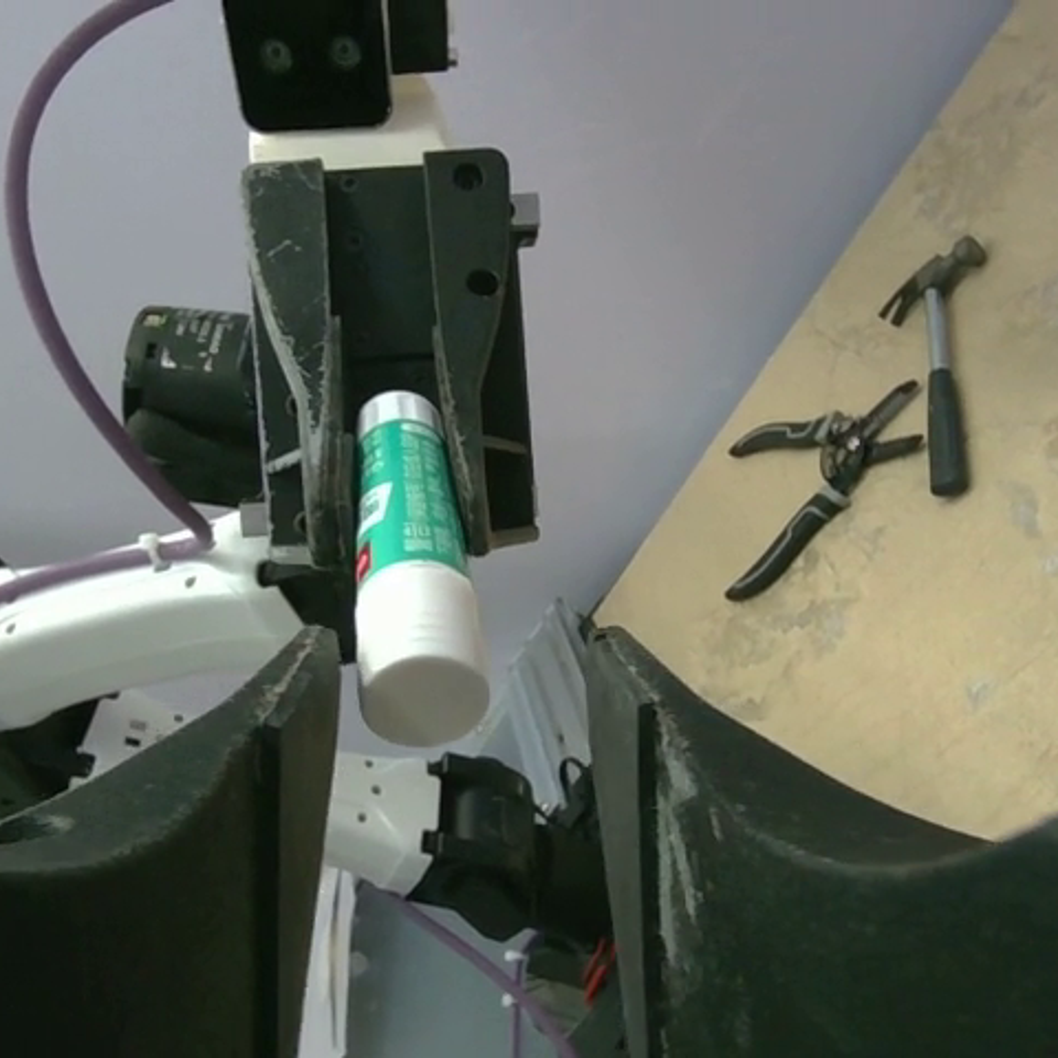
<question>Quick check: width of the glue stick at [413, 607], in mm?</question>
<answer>Maybe 18 mm.</answer>
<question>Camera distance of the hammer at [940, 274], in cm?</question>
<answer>Maybe 56.6 cm.</answer>
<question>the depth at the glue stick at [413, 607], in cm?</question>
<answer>Looks like 14.3 cm.</answer>
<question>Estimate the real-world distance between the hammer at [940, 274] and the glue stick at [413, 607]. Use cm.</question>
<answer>About 53.8 cm.</answer>
